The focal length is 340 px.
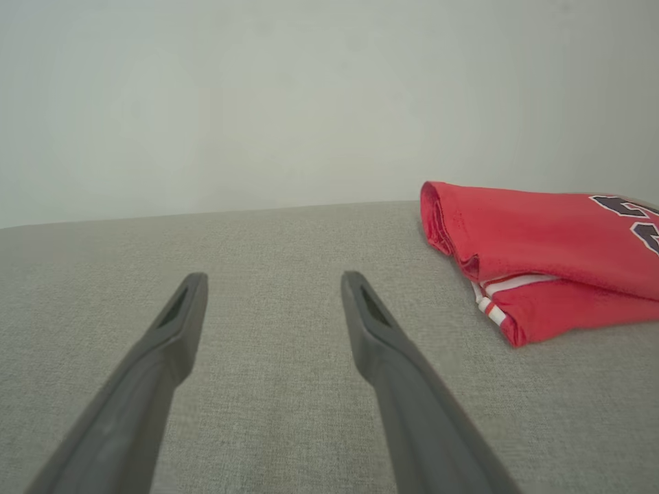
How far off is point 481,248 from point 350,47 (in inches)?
14.34

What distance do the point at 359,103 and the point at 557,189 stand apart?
344mm

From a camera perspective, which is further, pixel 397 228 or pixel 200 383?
pixel 397 228

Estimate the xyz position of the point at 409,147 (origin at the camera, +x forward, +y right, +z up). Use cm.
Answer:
(55.2, 12.5, 15.8)

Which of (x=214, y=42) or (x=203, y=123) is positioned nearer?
(x=214, y=42)

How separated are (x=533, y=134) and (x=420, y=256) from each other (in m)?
0.356

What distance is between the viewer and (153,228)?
16.13 inches

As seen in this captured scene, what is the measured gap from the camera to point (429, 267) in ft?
0.992

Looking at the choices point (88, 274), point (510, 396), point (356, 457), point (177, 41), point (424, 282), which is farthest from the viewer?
point (177, 41)

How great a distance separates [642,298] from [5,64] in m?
0.872

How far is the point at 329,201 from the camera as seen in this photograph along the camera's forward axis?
0.602 meters

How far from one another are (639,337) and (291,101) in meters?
0.479

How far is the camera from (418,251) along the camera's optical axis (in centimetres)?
32.4

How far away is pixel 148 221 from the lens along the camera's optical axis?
432 millimetres

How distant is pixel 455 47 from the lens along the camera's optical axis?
48.0cm

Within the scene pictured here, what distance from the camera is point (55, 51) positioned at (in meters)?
0.480

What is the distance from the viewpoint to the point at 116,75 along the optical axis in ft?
1.639

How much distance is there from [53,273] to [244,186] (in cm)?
33.4

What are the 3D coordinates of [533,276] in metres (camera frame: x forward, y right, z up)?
(0.251, 0.140, -0.020)

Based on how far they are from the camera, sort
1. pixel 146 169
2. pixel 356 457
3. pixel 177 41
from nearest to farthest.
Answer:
1. pixel 356 457
2. pixel 177 41
3. pixel 146 169

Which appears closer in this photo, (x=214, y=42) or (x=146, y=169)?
(x=214, y=42)

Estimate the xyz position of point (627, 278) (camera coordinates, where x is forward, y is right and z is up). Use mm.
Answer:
(248, 202, -21)

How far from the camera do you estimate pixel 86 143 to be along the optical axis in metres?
0.557
